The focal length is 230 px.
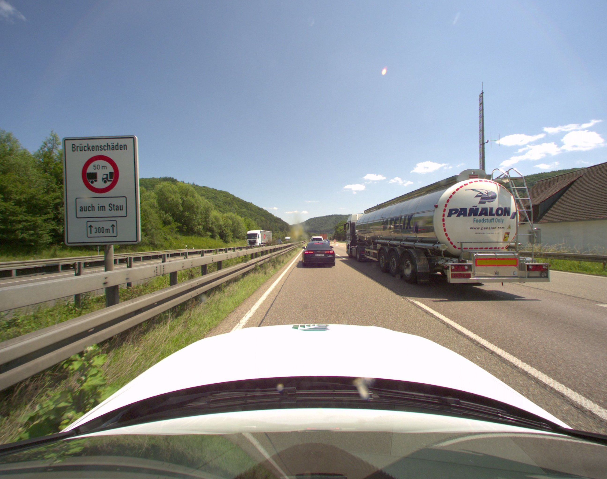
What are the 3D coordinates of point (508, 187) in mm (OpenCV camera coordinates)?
(5042, -1245, 5697)

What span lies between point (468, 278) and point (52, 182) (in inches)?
1348

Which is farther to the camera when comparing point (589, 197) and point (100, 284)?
point (589, 197)

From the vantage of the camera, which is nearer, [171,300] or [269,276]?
[171,300]

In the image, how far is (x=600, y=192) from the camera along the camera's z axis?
15374 millimetres

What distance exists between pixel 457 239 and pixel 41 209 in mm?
32442

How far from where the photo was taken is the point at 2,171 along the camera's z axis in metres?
20.1

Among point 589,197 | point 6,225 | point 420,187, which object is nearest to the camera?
point 420,187

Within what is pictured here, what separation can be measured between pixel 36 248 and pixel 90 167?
25.2 metres

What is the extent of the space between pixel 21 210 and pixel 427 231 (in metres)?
29.3

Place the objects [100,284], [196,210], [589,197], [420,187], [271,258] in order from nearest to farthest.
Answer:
[100,284]
[420,187]
[271,258]
[589,197]
[196,210]

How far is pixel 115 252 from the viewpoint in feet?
91.0

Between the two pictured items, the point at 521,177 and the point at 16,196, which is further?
the point at 16,196

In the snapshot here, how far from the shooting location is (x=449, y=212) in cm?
599

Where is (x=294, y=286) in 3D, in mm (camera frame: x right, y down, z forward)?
(-443, 1542, 7327)

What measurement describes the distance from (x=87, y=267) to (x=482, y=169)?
1001 inches

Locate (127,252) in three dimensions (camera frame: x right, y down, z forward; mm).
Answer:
(-22866, 1787, 28724)

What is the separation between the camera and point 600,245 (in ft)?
47.6

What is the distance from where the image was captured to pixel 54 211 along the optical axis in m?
21.6

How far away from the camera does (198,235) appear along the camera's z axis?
53623mm

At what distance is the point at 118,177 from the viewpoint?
4306 mm

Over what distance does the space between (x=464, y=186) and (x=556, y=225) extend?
18900 mm

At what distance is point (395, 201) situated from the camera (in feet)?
35.8
